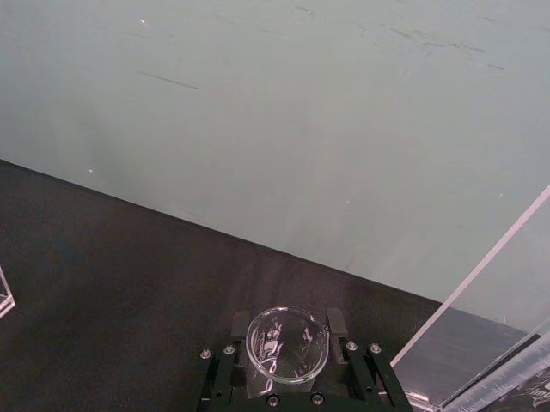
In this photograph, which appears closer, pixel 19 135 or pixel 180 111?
pixel 180 111

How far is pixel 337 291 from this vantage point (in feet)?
0.936

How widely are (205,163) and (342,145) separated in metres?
0.288

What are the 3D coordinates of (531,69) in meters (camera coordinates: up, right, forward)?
(0.199, 0.373, 0.485)

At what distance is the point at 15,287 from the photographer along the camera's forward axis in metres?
0.225

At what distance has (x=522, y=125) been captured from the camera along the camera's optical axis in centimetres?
53.3

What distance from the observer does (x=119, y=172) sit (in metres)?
0.785

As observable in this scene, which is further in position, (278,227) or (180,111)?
(278,227)

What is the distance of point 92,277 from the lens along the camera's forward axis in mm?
244

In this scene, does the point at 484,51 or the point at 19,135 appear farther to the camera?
the point at 19,135

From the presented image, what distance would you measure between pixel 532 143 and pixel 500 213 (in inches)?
5.81

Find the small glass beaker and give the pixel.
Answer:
(285, 348)

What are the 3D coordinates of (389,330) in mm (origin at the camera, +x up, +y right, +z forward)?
(-97, 92, 266)

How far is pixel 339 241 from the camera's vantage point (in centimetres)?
78.4

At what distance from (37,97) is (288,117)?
0.534 m

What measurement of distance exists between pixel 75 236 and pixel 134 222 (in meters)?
0.046

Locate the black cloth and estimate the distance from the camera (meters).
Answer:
[103, 257], 0.259 meters

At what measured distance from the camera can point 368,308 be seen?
278mm

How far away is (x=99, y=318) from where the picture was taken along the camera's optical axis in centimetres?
22.2
